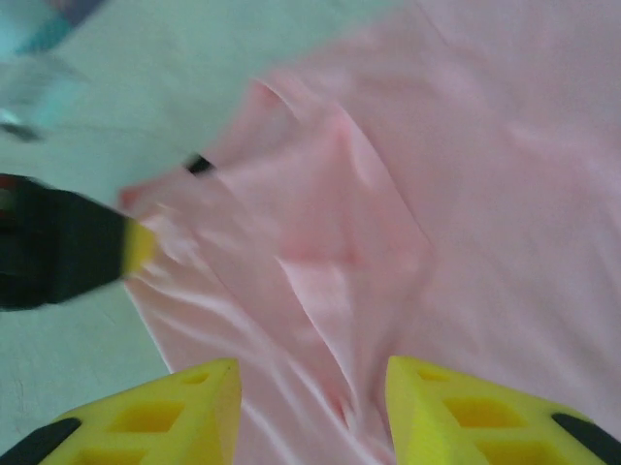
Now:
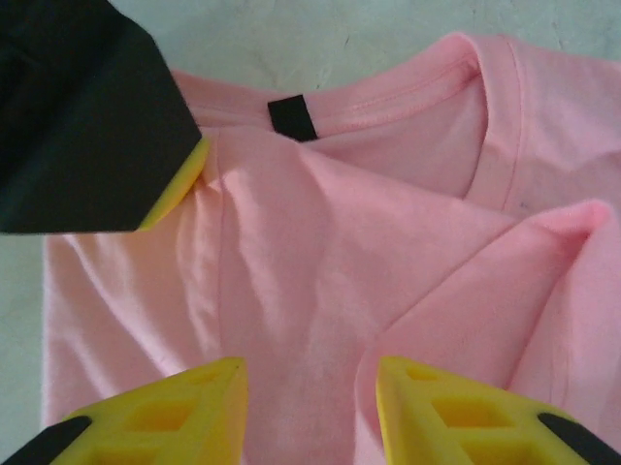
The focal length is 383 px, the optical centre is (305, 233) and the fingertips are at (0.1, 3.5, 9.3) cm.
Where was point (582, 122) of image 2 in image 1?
[330, 75]
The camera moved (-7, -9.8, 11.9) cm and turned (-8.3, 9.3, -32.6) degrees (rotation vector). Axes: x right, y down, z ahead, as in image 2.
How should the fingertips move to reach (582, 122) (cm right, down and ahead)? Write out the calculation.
Match in image 1: (330, 75)
Lens distortion: small
Without the rotation = (330, 75) rotated by (8.3, -9.3, 32.6) degrees = (372, 36)
Disparity in x = 372 - 582 = -210 px
Pixels from centre = 372 - 305 = 67 px
Depth = (focal length * move right - pixels from centre * move ahead) / disparity = (383 * (-7) - 67 * 11.9) / (-210) = (-2681 - 797.3) / (-210) = -3478.3 / (-210) = 16.6 cm
Right of the camera: about 12.2 cm
Down from the camera: about -4.9 cm
From the fingertips = (right, down, depth) - fingertips = (12.2, -4.9, 16.6) - (0.1, 3.5, 9.3) = (12.1, -8.4, 7.3) cm
Between the fingers? no
